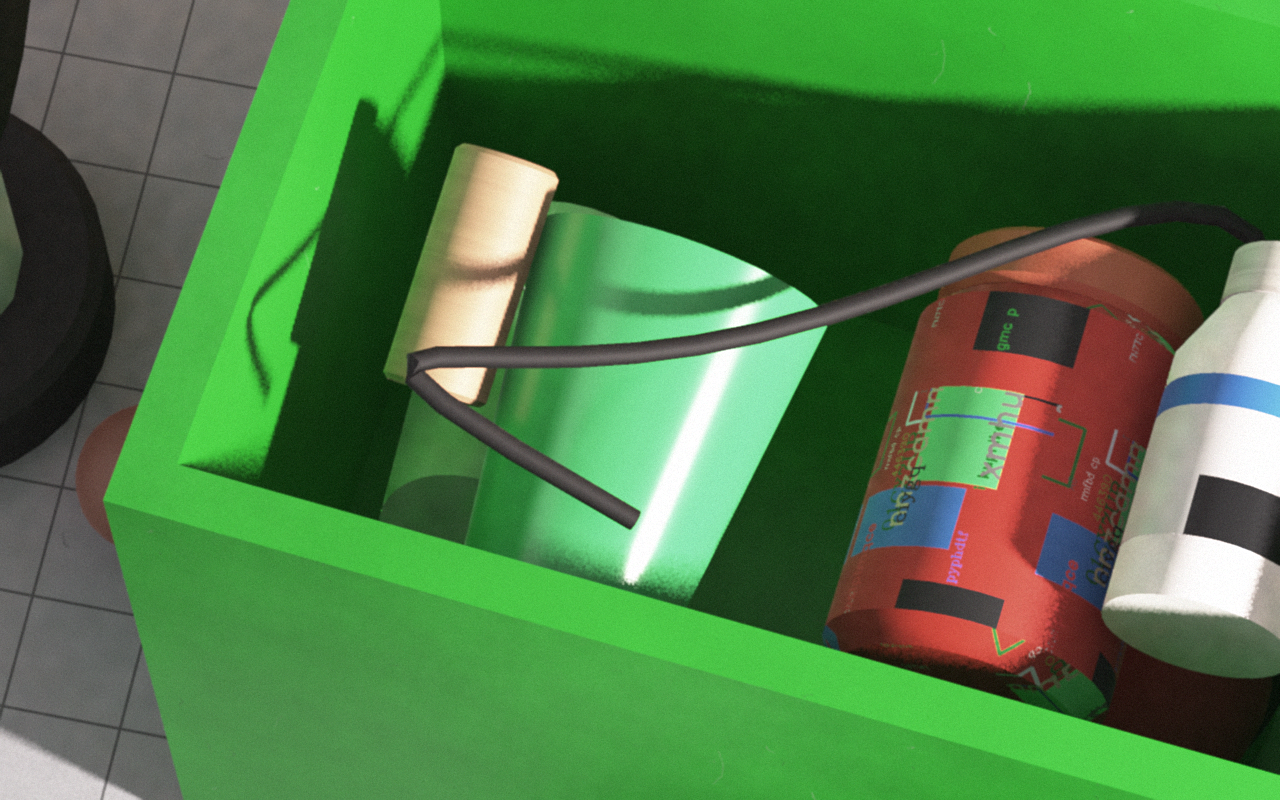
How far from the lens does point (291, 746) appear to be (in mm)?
1189

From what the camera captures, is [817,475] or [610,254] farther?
[817,475]

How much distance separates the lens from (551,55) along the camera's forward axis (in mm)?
1240

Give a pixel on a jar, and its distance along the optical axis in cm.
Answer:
(1014, 475), 112.2 cm

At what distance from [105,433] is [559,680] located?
0.232m

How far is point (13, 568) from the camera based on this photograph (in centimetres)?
130.1

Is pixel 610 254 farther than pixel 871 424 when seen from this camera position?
No

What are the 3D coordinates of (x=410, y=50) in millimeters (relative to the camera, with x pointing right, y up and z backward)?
(-57, 86, -1211)

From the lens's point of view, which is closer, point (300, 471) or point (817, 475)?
point (300, 471)

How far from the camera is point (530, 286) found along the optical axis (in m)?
1.150

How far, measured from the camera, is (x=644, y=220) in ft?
4.303

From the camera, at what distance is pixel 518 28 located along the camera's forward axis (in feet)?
4.040

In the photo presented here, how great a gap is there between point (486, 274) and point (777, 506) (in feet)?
0.623

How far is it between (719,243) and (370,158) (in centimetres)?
14.3

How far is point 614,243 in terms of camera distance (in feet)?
3.711

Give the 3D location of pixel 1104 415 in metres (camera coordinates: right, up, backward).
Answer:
(0.107, -0.004, -1.132)

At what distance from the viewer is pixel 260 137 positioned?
3.628 feet

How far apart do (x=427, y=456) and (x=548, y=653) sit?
121mm
